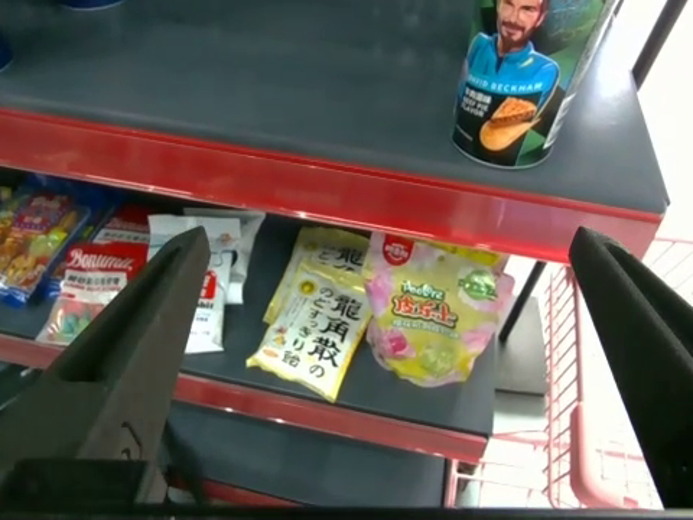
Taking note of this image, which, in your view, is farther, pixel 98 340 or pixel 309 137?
pixel 309 137

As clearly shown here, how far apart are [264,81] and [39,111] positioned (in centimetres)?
15.7

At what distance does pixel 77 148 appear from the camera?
33.2cm

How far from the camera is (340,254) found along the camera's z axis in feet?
2.517

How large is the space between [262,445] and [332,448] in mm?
149

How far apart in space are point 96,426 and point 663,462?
9.7 centimetres

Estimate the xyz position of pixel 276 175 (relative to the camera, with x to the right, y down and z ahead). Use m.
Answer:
(-0.045, -0.054, 0.310)

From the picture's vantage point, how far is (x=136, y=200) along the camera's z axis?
0.853m

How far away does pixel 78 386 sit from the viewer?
7.5 cm

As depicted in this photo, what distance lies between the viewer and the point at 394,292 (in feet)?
1.907

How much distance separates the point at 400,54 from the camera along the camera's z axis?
0.391 metres

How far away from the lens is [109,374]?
7.9 cm

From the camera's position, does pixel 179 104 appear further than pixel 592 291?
Yes

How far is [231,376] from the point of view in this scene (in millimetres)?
665

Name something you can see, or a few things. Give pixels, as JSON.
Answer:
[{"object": "red wire cart", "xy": [592, 460]}]

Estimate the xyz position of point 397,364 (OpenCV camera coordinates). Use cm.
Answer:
(6.8, 14.0, 64.1)

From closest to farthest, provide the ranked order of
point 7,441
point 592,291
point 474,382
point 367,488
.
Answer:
point 7,441 → point 592,291 → point 474,382 → point 367,488
